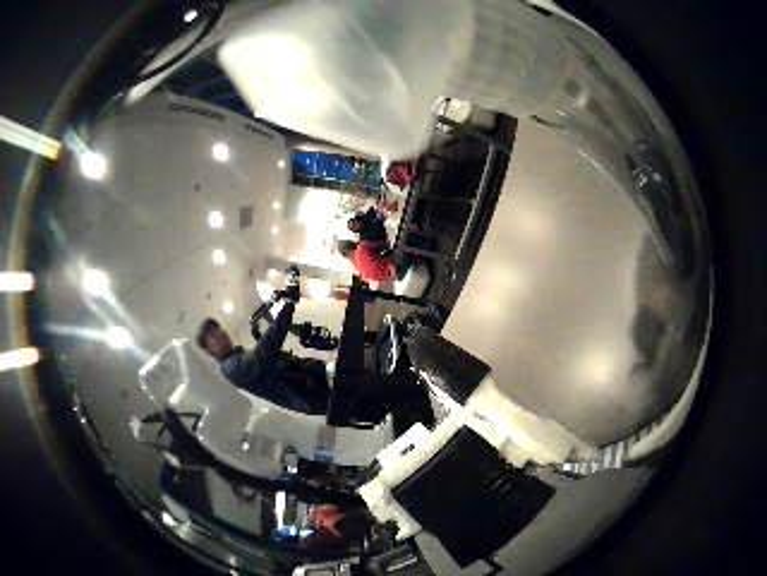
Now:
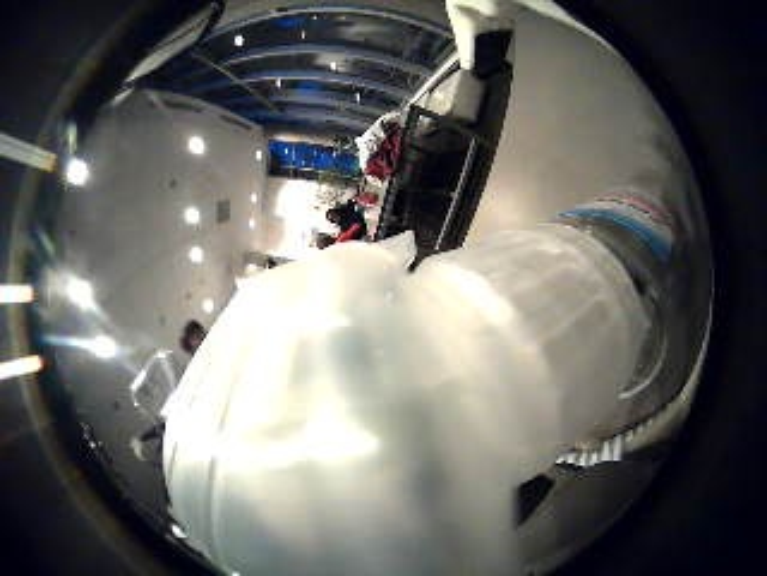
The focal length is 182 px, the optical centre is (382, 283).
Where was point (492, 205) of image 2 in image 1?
[511, 204]
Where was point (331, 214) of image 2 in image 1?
[352, 223]
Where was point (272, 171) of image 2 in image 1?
[294, 180]
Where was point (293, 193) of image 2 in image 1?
[315, 201]
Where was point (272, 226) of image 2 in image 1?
[293, 233]
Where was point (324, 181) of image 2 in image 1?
[346, 190]
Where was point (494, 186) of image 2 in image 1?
[512, 187]
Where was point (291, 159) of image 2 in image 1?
[313, 169]
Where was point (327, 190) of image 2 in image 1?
[348, 200]
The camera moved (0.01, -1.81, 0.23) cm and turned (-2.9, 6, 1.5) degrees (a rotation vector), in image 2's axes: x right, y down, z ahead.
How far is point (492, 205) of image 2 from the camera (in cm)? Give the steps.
Same point in image 1: (511, 204)
Lens distortion: too large to triangulate
Depth ≈ 24.4 cm
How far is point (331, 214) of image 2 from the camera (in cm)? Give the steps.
Same point in image 1: (352, 223)
Lens distortion: small
With the camera's turn undone = (352, 223) rotated by (2.9, -6, -1.5) degrees = (329, 212)
Parallax in x = 329 - 331 = -2 px, too small to triangulate
Depth ≈ 218.3 cm
